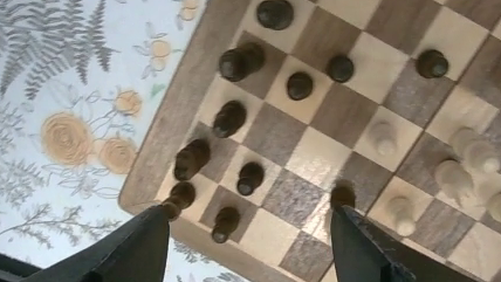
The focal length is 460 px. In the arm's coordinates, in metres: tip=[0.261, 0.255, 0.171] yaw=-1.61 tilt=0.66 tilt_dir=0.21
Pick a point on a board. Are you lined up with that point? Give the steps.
Board: at (381, 8)
Where the gripper would land if it went straight down: (290, 141)
Gap right in the picture ≈ 0.049 m
Gap up in the picture ≈ 0.075 m
Picture right, in the arm's axes = (cos(yaw), sin(yaw)) = (cos(-1.61), sin(-1.61)) = (-0.039, -0.999)
Picture up, in the arm's axes = (-sin(yaw), cos(yaw)) = (0.999, -0.039)
Move = gap right * picture right + gap up * picture up = 0.049 * (-0.039, -0.999) + 0.075 * (0.999, -0.039) = (0.073, -0.052) m
Goal = tip + move = (0.261, 0.255) + (0.073, -0.052) = (0.334, 0.203) m
Length of the move = sqrt(0.073^2 + (-0.052)^2) = 0.090 m
Lined up (within 0.02 m)? 0.090 >= 0.02, so no
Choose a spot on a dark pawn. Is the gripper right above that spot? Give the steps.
Dark pawn: at (193, 156)
Where the gripper would land if it went straight down: (290, 141)
Gap right in the picture ≈ -0.052 m
Gap up in the picture ≈ -0.005 m
Picture right, in the arm's axes = (cos(yaw), sin(yaw)) = (cos(-1.61), sin(-1.61)) = (-0.039, -0.999)
Picture up, in the arm's axes = (-sin(yaw), cos(yaw)) = (0.999, -0.039)
Move = gap right * picture right + gap up * picture up = -0.052 * (-0.039, -0.999) + (-0.005) * (0.999, -0.039) = (-0.003, 0.052) m
Goal = tip + move = (0.261, 0.255) + (-0.003, 0.052) = (0.258, 0.307) m
Length of the move = sqrt((-0.003)^2 + 0.052^2) = 0.052 m
Lined up (within 0.02 m)? 0.052 >= 0.02, so no
